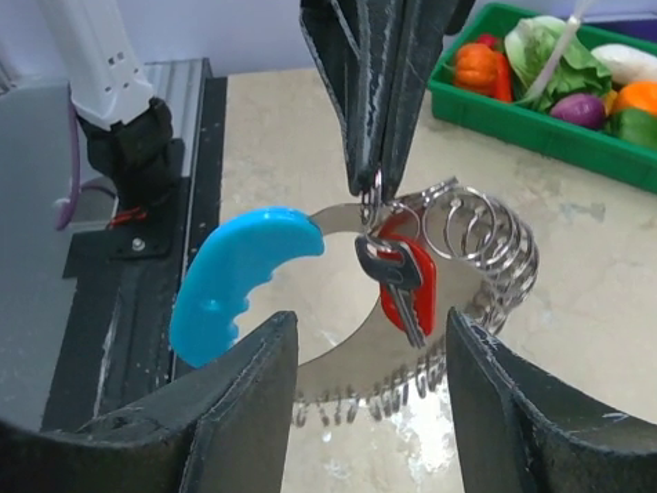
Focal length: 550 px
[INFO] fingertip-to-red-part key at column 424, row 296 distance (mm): 36
